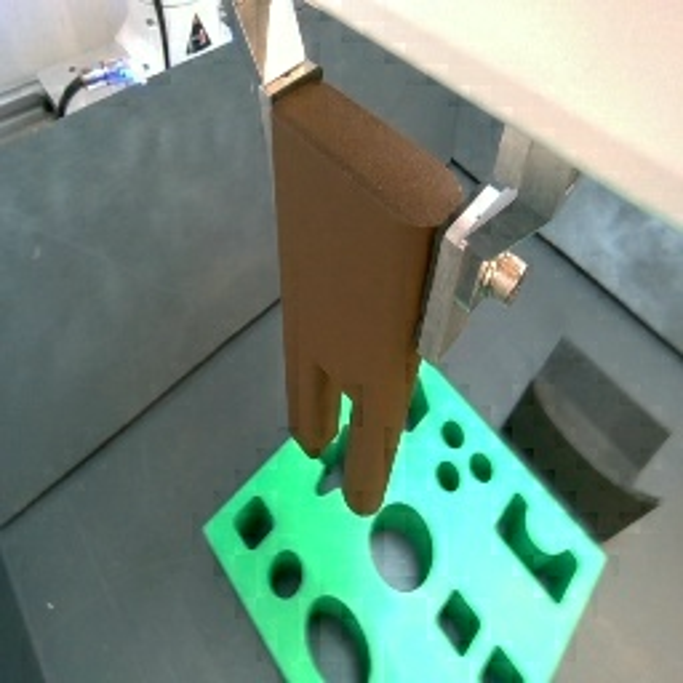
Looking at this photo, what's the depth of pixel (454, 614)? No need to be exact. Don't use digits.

Three hundred thirty-eight millimetres

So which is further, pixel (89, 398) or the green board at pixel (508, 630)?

Pixel (89, 398)

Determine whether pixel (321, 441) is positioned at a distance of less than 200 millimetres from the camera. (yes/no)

No

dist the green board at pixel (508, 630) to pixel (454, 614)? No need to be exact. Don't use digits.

Forty-two millimetres

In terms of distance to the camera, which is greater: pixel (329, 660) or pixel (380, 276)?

Pixel (329, 660)

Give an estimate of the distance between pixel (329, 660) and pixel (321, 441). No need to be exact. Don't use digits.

One hundred seventy-eight millimetres

